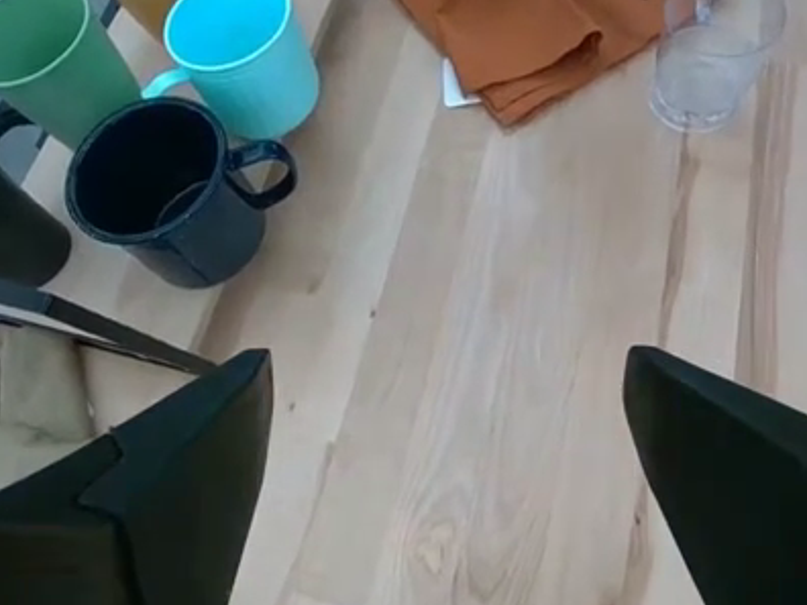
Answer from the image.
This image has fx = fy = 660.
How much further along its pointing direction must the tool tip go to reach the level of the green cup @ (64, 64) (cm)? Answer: 31.2cm
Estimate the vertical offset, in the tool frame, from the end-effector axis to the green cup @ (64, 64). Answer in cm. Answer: up by 3.6cm
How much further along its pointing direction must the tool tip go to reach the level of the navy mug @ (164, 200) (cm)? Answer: 35.7cm
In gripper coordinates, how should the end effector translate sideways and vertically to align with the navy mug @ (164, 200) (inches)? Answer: left by 6.8in, then down by 2.3in
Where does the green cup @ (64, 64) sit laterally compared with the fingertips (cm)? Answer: left by 20.7cm
